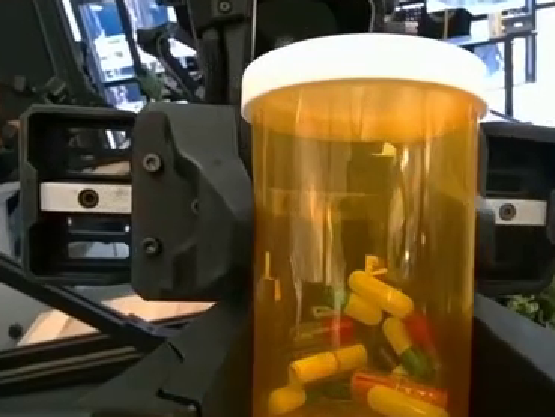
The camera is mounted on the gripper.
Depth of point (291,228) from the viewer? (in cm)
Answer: ~8.1 centimeters
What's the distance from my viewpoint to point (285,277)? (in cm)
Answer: ~8.1 centimeters
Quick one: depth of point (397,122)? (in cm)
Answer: ~7.5 centimeters
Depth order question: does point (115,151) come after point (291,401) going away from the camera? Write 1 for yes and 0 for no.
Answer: 1
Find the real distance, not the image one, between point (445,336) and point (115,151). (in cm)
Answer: ~12.9 centimeters
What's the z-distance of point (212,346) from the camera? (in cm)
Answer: ~7.5 centimeters
